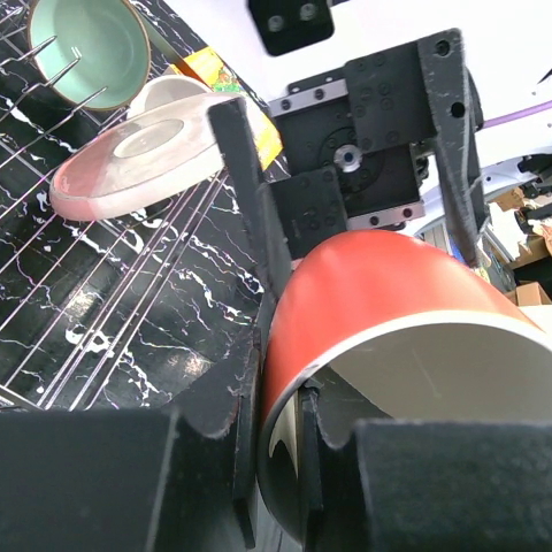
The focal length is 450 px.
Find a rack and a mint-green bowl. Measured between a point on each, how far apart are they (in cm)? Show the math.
Rack: at (86, 304), depth ≈ 44.1 cm
Mint-green bowl: at (105, 31), depth ≈ 45.4 cm
Gap in the image plane ≈ 27.8 cm
Depth gap = 45.4 − 44.1 = 1.3 cm
Total distance = √(gap in the image plane² + depth gap²) = √(27.8² + 1.3²) = 27.8 cm
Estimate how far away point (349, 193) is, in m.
0.28
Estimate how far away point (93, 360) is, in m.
0.42
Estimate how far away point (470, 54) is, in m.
0.75
